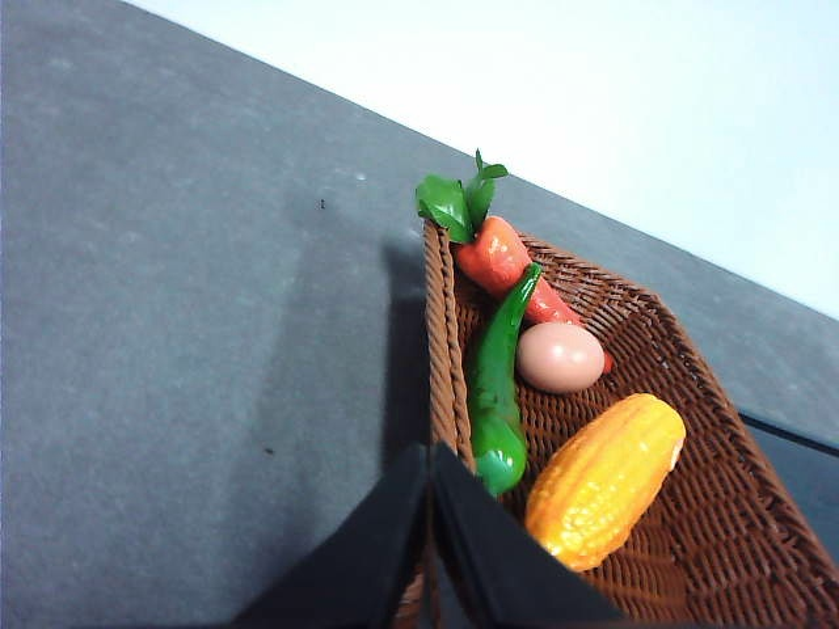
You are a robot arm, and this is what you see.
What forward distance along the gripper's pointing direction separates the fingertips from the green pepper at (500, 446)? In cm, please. around 12.0 cm
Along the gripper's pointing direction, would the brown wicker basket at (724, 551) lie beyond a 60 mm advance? yep
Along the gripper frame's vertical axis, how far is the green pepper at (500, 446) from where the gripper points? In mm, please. 75 mm down
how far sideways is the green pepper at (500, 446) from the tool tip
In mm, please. 30 mm right
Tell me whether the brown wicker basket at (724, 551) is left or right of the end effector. right
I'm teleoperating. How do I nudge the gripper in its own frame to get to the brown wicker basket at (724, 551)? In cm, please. 14.6 cm right, then 14.4 cm down, then 13.3 cm forward
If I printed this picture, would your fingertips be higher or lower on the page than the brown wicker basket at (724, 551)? higher
